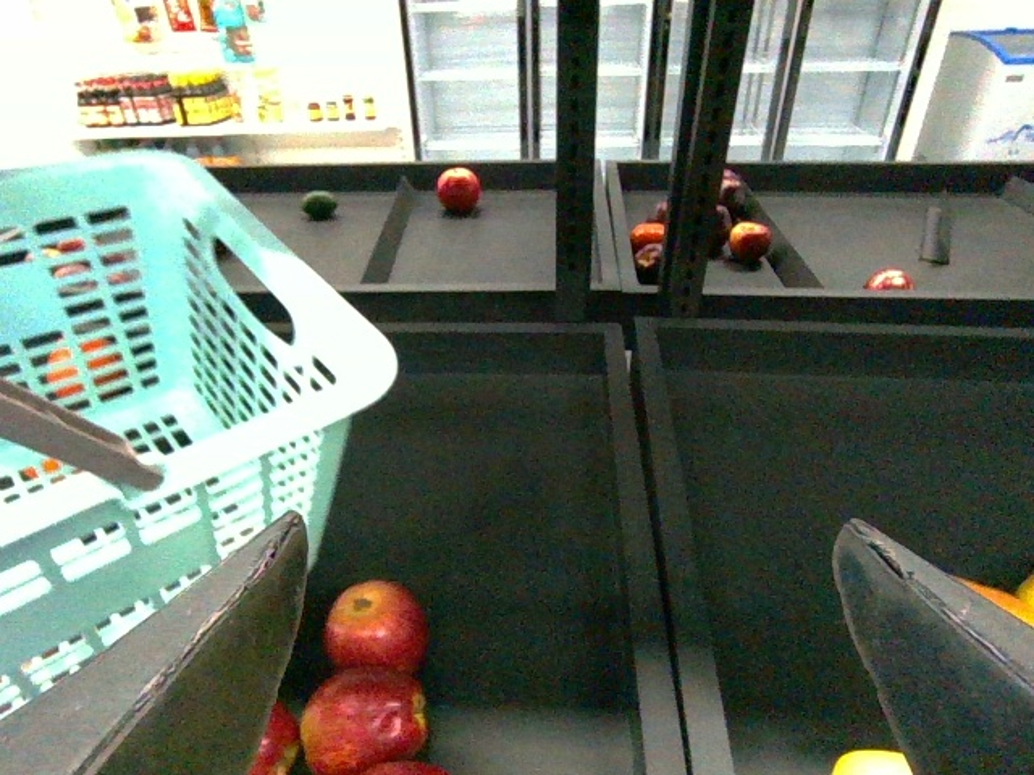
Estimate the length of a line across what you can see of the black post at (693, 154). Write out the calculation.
True size ≈ 6.1 cm
Opposite edges: (675, 151), (725, 160)
Apparent size = √((725 - 675)² + (160 - 151)²) = 51 px
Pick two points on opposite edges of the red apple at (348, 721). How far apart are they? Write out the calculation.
True size ≈ 8.4 cm
Opposite edges: (301, 727), (423, 714)
Apparent size = √((423 - 301)² + (727 - 714)²) = 123 px
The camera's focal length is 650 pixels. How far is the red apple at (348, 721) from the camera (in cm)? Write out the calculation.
Depth = focal length · true size / apparent size = 650 · 8.4 / 123 = 44.4 cm
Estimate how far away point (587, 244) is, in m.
0.852
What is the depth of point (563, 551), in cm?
61.8
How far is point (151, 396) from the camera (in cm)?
53.3
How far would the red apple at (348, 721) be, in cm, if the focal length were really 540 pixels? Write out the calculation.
Depth = focal length · true size / apparent size = 540 · 8.4 / 123 = 36.9 cm
